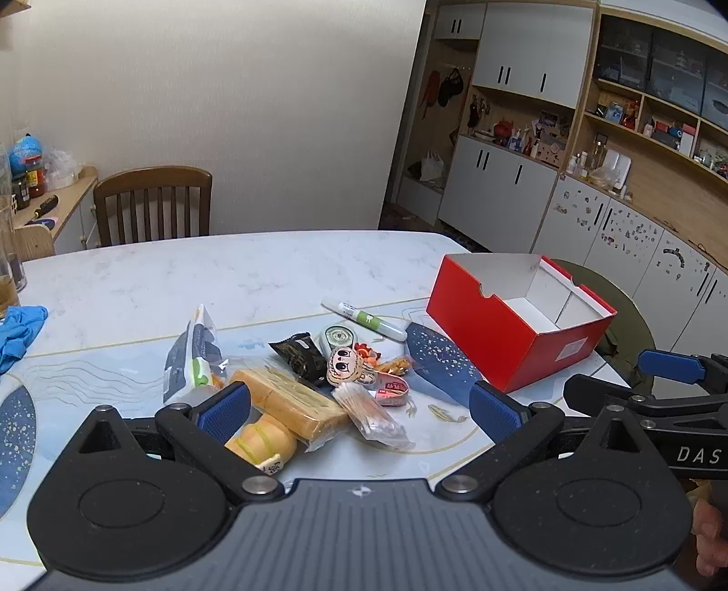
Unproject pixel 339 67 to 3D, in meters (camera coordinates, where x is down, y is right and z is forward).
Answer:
(-0.951, -0.087, 1.132)

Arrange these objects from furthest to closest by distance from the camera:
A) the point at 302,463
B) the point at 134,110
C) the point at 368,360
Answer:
1. the point at 134,110
2. the point at 368,360
3. the point at 302,463

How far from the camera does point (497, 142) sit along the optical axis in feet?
8.192

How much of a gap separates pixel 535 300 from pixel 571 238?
5.291 ft

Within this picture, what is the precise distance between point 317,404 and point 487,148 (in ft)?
8.495

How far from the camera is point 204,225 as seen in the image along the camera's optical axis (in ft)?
3.742

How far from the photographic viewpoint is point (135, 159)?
95.0cm

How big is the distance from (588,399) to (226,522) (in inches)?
6.42

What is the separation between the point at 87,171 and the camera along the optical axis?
2.754 ft

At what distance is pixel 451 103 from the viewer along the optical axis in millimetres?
2720

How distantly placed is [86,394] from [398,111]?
154.0 cm

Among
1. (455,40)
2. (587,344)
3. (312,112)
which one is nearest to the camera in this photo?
(587,344)

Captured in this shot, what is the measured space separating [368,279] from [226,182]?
0.888 metres

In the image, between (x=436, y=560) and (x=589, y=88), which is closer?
(x=436, y=560)

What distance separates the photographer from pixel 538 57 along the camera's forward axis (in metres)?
1.683

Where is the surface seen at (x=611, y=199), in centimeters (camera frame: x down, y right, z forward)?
(-62.6, 150.4, 157.7)

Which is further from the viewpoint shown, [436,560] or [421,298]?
[421,298]

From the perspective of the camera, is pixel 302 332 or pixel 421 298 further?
pixel 421 298

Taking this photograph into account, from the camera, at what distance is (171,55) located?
0.803 m

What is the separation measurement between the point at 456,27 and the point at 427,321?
303.3 cm

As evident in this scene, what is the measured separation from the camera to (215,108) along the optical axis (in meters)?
1.009

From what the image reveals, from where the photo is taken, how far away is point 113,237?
100.0 cm

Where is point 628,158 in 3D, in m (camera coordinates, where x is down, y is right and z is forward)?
(-0.971, 1.787, 1.603)
